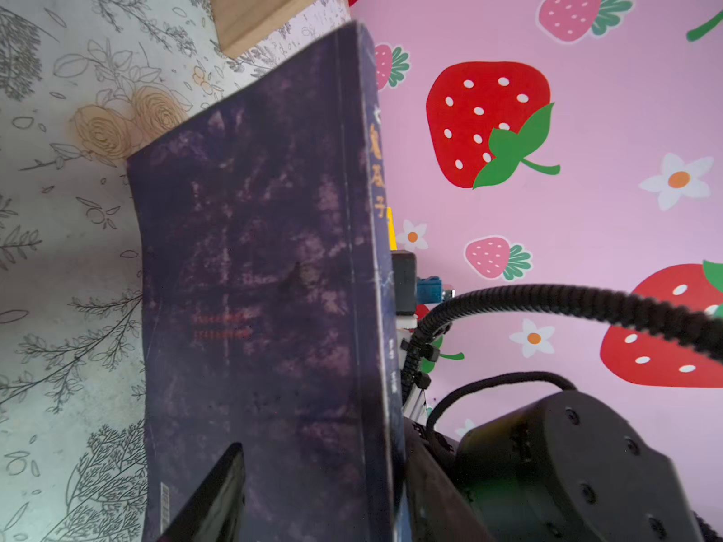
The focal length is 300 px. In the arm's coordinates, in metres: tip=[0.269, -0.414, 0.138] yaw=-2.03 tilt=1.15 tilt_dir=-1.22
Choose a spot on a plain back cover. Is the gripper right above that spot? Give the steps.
Plain back cover: pixel (262, 281)
Going straight down, the gripper lands at: (323, 460)
Gap right in the picture ≈ -0.008 m
Gap up in the picture ≈ 0.055 m
Picture right, in the arm's axes = (cos(yaw), sin(yaw)) = (cos(-2.03), sin(-2.03)) = (-0.443, -0.896)
Picture up, in the arm's axes = (-sin(yaw), cos(yaw)) = (0.896, -0.443)
Move = gap right × picture right + gap up × picture up = -0.008 × (-0.443, -0.896) + 0.055 × (0.896, -0.443) = (0.053, -0.017) m
Target = tip + move = (0.269, -0.414) + (0.053, -0.017) = (0.322, -0.431) m
Length of the move = √(0.053² + (-0.017)²) = 0.056 m
Lined up (within 0.02 m)? 0.056 ≥ 0.02, so no
